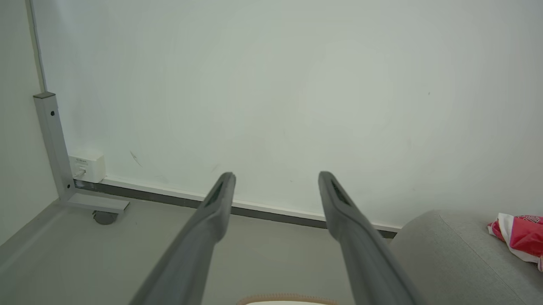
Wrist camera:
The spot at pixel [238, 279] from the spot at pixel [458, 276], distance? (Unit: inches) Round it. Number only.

21

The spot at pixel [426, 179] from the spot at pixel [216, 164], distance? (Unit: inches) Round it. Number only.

31

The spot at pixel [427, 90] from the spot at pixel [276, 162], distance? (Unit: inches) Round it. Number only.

20

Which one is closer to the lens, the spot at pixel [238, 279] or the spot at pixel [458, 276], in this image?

spot at pixel [458, 276]

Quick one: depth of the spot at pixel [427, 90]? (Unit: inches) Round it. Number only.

24

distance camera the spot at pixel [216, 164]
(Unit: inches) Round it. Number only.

28

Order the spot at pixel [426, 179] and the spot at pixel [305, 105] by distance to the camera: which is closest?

spot at pixel [305, 105]

